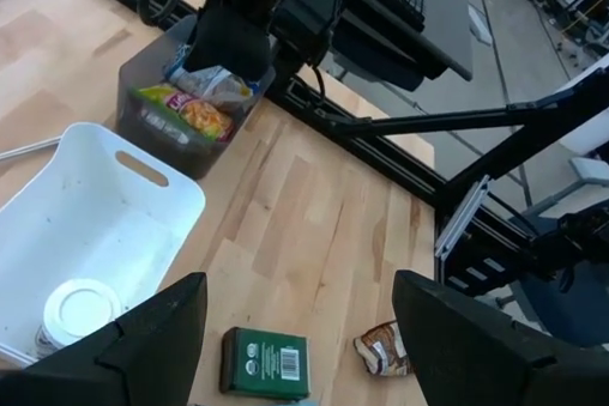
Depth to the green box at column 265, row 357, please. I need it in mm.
368
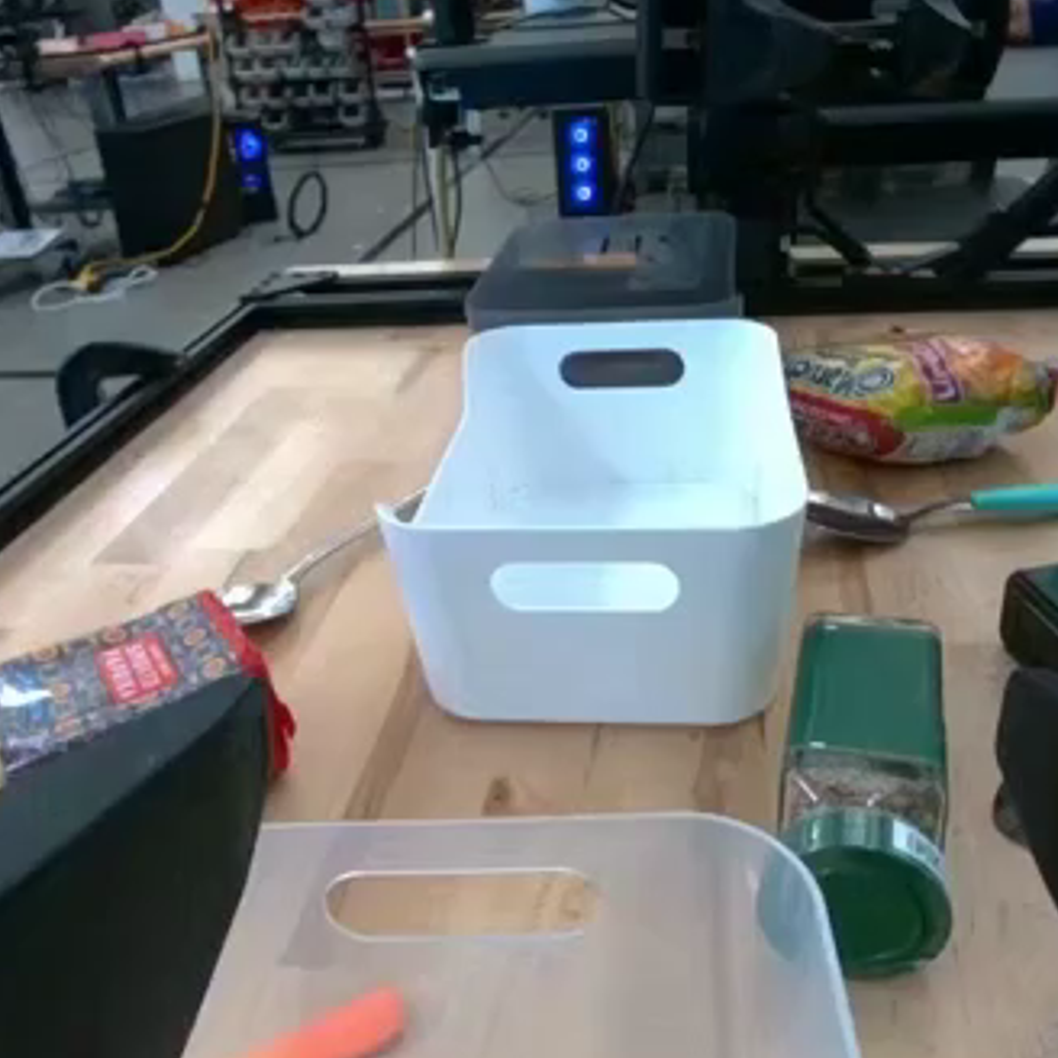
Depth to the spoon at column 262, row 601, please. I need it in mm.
426
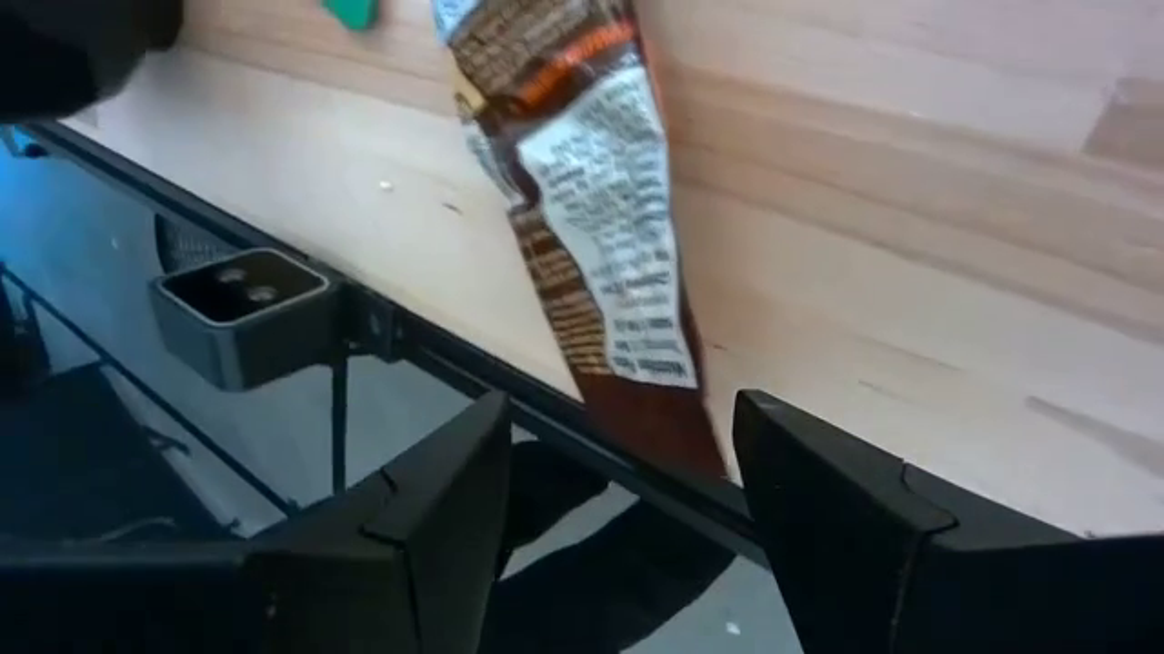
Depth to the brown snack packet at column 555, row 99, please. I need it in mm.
120
